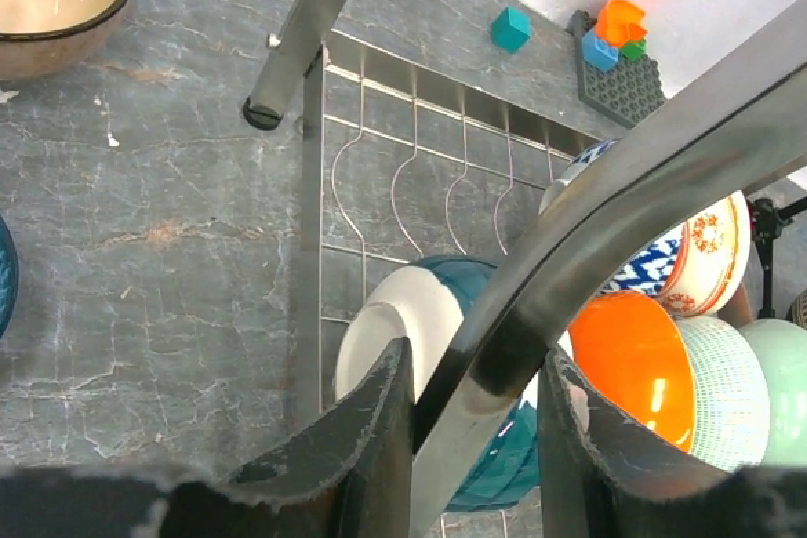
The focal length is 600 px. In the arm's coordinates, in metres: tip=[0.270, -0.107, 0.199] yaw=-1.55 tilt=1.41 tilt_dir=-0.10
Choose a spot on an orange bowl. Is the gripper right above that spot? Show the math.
Orange bowl: pixel (625, 335)
Spot straight below the gripper: (251, 474)
Error right in the picture: about 0.135 m
Error up in the picture: about 0.060 m
Picture right, in the arm's axes = (cos(yaw), sin(yaw)) = (cos(-1.55), sin(-1.55)) = (0.021, -1.000)
Picture up, in the arm's axes = (-sin(yaw), cos(yaw)) = (1.000, 0.021)
Move = error right * picture right + error up * picture up = 0.135 * (0.021, -1.000) + 0.060 * (1.000, 0.021) = (0.063, -0.134) m
New position = tip + move = (0.270, -0.107) + (0.063, -0.134) = (0.333, -0.241) m
Distance to move = sqrt(0.063^2 + (-0.134)^2) = 0.148 m
Lined up (within 0.02 m)? 0.148 >= 0.02, so no
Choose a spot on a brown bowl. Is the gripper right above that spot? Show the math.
Brown bowl: pixel (3, 11)
Spot straight below the gripper: (251, 474)
Error right in the picture: about -0.161 m
Error up in the picture: about 0.206 m
Picture right, in the arm's axes = (cos(yaw), sin(yaw)) = (cos(-1.55), sin(-1.55)) = (0.021, -1.000)
Picture up, in the arm's axes = (-sin(yaw), cos(yaw)) = (1.000, 0.021)
Move = error right * picture right + error up * picture up = -0.161 * (0.021, -1.000) + 0.206 * (1.000, 0.021) = (0.203, 0.165) m
New position = tip + move = (0.270, -0.107) + (0.203, 0.165) = (0.473, 0.058) m
Distance to move = sqrt(0.203^2 + 0.165^2) = 0.262 m
Lined up (within 0.02 m)? 0.262 >= 0.02, so no
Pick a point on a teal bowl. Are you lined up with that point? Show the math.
Teal bowl: pixel (804, 380)
Spot straight below the gripper: (251, 474)
Error right in the picture: about 0.283 m
Error up in the picture: about 0.062 m
Picture right, in the arm's axes = (cos(yaw), sin(yaw)) = (cos(-1.55), sin(-1.55)) = (0.021, -1.000)
Picture up, in the arm's axes = (-sin(yaw), cos(yaw)) = (1.000, 0.021)
Move = error right * picture right + error up * picture up = 0.283 * (0.021, -1.000) + 0.062 * (1.000, 0.021) = (0.068, -0.282) m
New position = tip + move = (0.270, -0.107) + (0.068, -0.282) = (0.338, -0.389) m
Distance to move = sqrt(0.068^2 + (-0.282)^2) = 0.290 m
Lined up (within 0.02 m)? 0.290 >= 0.02, so no
